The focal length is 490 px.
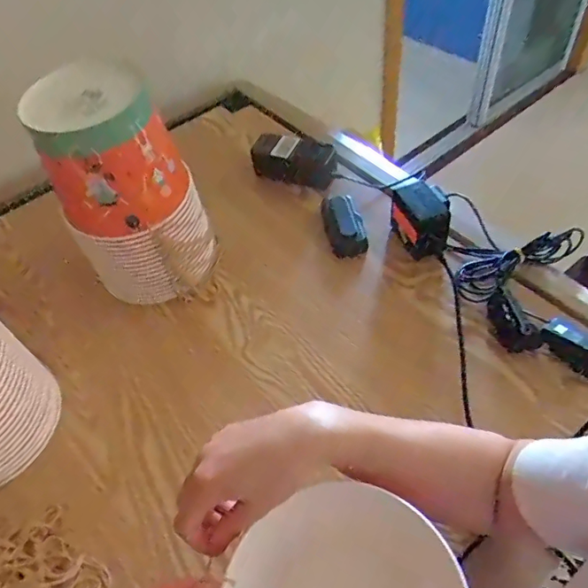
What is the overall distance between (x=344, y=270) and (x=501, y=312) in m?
0.204

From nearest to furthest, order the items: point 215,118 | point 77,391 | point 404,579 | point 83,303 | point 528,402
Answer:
point 404,579, point 528,402, point 77,391, point 83,303, point 215,118

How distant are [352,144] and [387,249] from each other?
243mm

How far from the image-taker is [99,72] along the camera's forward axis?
1.701 ft

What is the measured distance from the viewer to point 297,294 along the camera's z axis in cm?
64.9

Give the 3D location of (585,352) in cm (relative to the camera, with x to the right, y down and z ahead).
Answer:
(31.6, 6.4, 53.5)

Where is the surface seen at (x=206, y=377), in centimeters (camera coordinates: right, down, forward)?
(-10.3, 9.9, 58.4)

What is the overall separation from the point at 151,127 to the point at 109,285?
238mm

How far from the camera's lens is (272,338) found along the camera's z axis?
1.996ft

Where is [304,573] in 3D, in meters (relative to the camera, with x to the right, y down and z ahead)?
(0.009, 0.248, 0.437)

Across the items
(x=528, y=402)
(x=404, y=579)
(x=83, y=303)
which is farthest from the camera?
(x=83, y=303)

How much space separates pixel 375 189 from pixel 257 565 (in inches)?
20.45

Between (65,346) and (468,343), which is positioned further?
(65,346)

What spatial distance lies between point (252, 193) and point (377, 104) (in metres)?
0.843

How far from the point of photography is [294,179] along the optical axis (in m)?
0.772

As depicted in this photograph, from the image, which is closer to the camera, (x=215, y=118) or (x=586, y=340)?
(x=586, y=340)

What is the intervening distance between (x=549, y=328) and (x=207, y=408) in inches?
15.50

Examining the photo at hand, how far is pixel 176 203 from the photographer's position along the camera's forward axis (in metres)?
0.574

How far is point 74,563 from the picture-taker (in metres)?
0.463

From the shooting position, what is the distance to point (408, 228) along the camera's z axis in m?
0.642

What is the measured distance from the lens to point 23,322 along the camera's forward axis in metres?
0.652

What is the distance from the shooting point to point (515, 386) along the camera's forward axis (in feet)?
1.764

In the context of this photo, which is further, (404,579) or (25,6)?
(25,6)
